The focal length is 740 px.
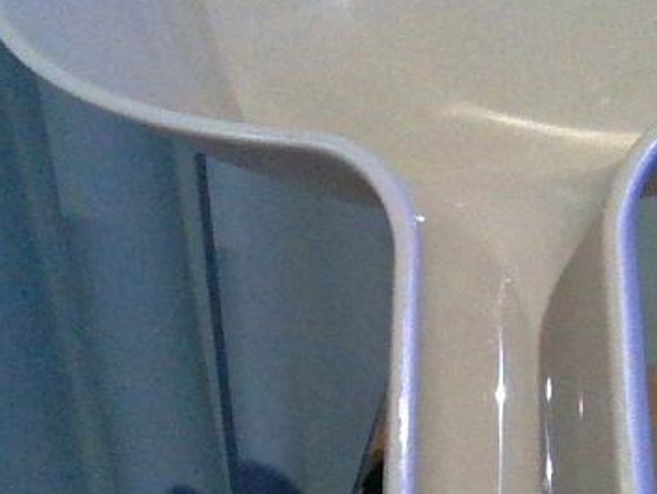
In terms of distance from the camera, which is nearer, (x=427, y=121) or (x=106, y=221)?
(x=427, y=121)

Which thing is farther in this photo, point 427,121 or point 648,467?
point 427,121

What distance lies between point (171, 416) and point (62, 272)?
0.549 feet

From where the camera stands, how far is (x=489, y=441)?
3.48 inches

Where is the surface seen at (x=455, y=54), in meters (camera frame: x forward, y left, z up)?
(0.184, -0.031, 0.047)

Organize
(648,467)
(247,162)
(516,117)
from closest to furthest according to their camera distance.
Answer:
(648,467)
(247,162)
(516,117)

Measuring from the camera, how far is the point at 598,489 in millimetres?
72

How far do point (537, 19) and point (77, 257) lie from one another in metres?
0.577

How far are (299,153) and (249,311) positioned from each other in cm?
59.4

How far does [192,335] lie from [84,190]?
16.4 centimetres

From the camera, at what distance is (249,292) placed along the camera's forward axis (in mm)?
677

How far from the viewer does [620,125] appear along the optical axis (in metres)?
0.162

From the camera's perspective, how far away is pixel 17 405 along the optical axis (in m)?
0.739

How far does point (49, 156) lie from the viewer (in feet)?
2.296

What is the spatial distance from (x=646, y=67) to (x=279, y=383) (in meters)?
0.589

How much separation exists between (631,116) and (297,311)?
57.0cm

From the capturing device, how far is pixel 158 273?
69.7 centimetres

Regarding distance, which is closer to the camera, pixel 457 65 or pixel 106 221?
pixel 457 65

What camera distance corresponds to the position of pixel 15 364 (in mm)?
732

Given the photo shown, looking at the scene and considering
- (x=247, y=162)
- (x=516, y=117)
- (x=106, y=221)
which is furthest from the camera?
(x=106, y=221)

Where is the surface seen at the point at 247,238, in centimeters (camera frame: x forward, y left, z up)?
(66.2, 6.8, 0.6)

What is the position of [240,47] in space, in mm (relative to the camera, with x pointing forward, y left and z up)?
(202, 22, 51)

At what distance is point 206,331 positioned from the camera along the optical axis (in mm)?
725
